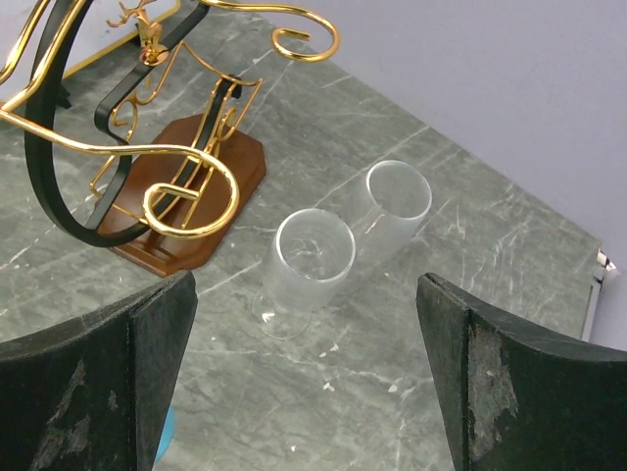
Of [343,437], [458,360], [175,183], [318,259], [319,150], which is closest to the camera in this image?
[458,360]

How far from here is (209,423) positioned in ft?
1.200

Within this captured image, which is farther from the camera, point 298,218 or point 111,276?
point 111,276

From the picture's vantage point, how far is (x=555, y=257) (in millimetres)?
562

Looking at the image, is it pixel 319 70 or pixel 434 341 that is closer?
pixel 434 341

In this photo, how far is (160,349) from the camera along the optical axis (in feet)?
0.381

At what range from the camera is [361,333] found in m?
0.441

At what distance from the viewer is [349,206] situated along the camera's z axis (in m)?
0.344

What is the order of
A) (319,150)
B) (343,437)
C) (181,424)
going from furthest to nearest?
(319,150) → (343,437) → (181,424)

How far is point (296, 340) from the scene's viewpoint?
1.376 ft

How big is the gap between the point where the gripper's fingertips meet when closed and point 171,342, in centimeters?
5.5

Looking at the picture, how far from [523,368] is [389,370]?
385 mm

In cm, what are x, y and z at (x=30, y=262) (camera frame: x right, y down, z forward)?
(-29.7, 3.0, 39.0)

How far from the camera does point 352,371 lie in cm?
42.0

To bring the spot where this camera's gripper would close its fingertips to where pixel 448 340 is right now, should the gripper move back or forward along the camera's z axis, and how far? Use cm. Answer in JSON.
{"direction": "back", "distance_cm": 4.0}

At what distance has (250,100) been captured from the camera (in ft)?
1.652

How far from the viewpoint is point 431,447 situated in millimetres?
404

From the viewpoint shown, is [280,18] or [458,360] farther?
[280,18]

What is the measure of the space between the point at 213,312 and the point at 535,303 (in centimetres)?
41.9

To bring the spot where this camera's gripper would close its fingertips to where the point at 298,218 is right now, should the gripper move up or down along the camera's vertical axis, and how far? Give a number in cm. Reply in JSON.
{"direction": "up", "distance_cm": 2.7}

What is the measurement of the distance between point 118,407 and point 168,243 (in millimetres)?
349

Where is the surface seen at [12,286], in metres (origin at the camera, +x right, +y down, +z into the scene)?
(-0.305, 0.053, 0.376)

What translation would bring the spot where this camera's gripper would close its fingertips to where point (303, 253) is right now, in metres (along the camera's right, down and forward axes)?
(-0.011, 0.000, 0.157)

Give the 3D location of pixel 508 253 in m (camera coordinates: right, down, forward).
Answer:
(0.267, 0.030, 0.544)

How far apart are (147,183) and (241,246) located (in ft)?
0.427

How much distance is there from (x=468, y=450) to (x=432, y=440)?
364 millimetres

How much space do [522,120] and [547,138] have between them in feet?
0.140
